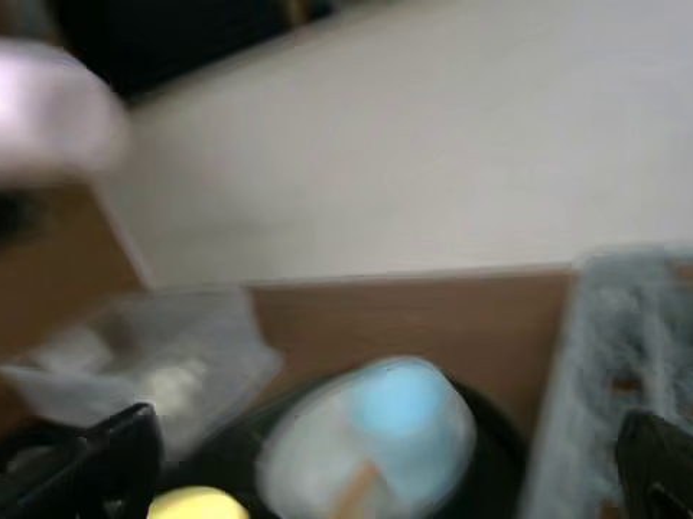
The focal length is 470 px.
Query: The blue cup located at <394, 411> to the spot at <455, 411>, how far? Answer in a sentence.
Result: The distance from the blue cup located at <394, 411> to the spot at <455, 411> is 8.0 cm.
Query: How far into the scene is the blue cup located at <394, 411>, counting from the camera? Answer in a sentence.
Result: The range from the camera to the blue cup located at <394, 411> is 34.1 cm.
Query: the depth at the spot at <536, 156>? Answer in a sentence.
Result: The range from the camera to the spot at <536, 156> is 57.6 cm.
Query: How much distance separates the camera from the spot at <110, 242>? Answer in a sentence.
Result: Seen from the camera, the spot at <110, 242> lies at a depth of 109.2 cm.
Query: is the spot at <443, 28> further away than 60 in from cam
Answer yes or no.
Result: no
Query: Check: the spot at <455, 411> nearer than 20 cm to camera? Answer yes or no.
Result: no
